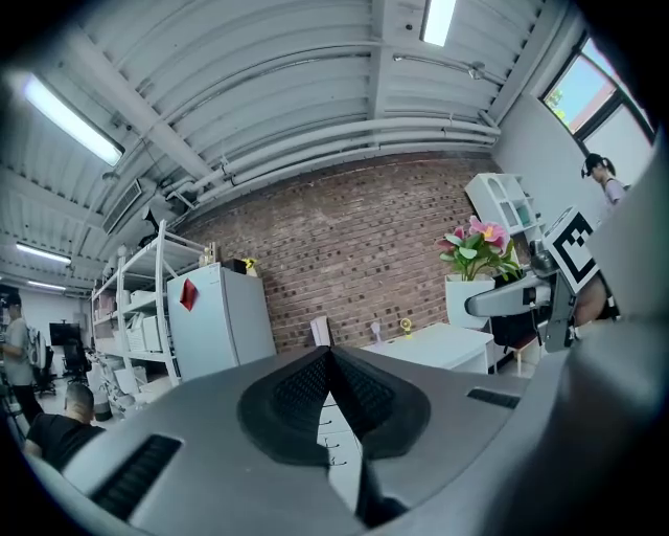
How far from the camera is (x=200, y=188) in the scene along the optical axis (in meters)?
1.319

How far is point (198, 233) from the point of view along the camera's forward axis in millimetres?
1551

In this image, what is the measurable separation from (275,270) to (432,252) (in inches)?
56.98

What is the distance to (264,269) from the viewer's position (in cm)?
139.4

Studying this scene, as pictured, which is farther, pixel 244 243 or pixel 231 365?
pixel 244 243

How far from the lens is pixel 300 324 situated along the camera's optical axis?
1.282 m

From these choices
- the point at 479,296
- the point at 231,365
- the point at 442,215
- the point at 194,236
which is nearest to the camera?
the point at 479,296

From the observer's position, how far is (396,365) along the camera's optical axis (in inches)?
2.97

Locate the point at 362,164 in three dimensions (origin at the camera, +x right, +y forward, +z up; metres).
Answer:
(0.315, 1.545, 1.137)

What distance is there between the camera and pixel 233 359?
2.255 ft

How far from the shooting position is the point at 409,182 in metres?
1.468

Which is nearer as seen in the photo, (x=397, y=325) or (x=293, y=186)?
(x=397, y=325)

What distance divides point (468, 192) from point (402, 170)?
78.8 centimetres

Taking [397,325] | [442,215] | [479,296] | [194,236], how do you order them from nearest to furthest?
[479,296] < [397,325] < [442,215] < [194,236]

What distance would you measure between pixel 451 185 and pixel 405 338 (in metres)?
1.718

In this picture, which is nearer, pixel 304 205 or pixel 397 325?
pixel 397 325

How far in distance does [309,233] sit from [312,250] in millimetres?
164

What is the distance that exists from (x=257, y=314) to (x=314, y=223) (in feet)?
3.038

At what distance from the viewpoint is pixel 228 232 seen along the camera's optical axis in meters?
1.505

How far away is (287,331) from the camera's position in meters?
1.277

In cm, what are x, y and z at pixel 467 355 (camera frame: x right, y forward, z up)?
(71.4, 62.6, -46.6)

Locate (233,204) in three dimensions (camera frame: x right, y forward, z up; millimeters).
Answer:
(-1151, 1572, 731)

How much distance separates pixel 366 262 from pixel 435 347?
82.6 centimetres
